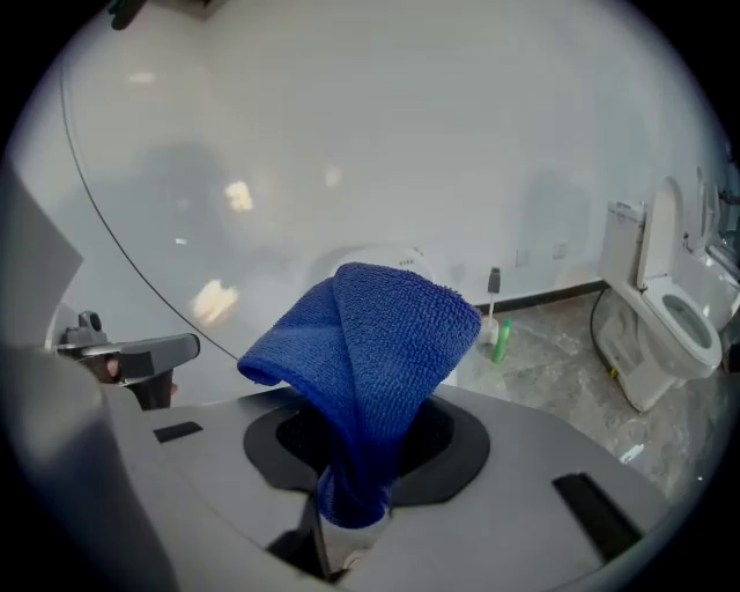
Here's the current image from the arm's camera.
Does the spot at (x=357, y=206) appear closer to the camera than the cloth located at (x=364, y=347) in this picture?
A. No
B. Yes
A
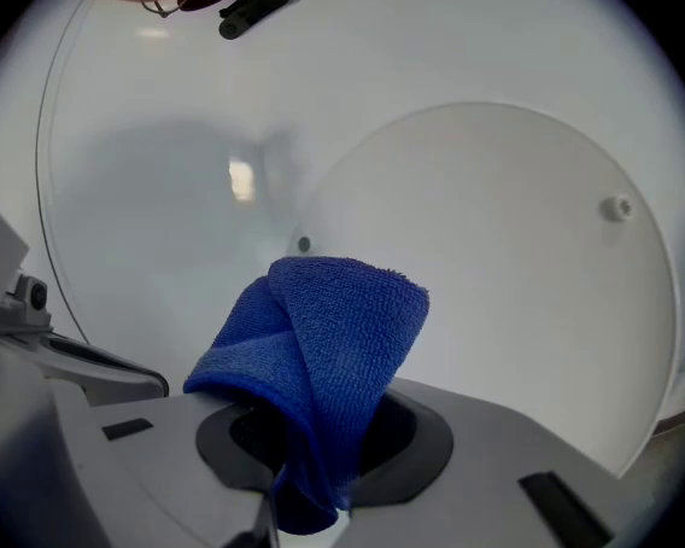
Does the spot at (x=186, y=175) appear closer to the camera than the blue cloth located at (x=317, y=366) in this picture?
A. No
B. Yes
A
